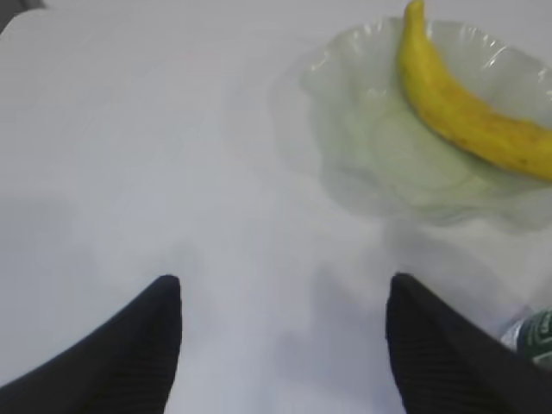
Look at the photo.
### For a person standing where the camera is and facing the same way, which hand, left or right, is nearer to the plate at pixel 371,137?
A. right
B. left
A

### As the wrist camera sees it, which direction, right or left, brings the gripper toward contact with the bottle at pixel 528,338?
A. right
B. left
A

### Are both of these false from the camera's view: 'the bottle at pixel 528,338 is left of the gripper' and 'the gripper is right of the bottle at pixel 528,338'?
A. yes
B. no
A

